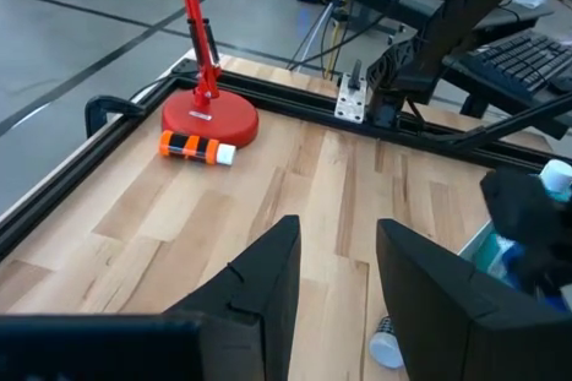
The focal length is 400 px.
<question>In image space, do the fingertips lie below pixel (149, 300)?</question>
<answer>no</answer>
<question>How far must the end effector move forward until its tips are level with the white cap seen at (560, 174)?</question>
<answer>roughly 27 centimetres</answer>
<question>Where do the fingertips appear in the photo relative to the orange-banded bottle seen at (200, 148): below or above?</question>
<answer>below</answer>
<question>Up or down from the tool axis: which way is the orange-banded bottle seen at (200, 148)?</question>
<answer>down</answer>
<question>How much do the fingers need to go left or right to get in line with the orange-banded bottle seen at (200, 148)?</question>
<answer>15 centimetres to the left</answer>
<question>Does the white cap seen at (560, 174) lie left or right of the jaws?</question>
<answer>right</answer>
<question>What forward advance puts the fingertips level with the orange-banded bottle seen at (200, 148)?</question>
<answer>roughly 41 centimetres</answer>
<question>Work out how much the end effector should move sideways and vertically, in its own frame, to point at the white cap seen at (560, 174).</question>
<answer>24 centimetres to the right, 9 centimetres down</answer>
